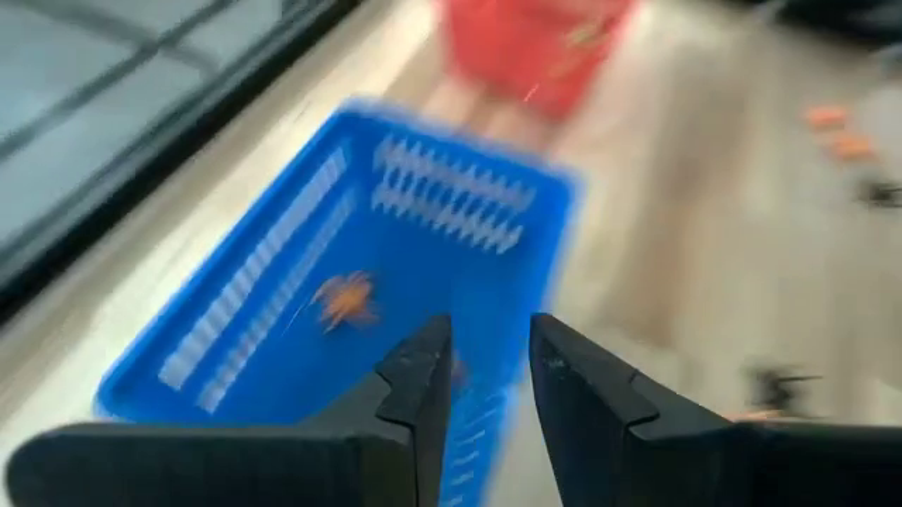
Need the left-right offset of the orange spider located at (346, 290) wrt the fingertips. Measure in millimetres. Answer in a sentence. To be in line with the orange spider located at (346, 290), the fingertips should slide 61 mm left.
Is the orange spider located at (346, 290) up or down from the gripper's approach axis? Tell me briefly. It's down.
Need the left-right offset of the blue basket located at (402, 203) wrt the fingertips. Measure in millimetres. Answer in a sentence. To be in line with the blue basket located at (402, 203), the fingertips should slide 37 mm left.
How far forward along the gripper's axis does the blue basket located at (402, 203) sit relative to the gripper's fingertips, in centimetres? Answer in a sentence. In the pointing direction, the distance still to close between the jaws and the blue basket located at (402, 203) is 13.4 cm.
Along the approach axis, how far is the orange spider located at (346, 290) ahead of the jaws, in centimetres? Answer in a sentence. The orange spider located at (346, 290) lies ahead of the gripper tips, along the gripper axis, by 9.9 cm.
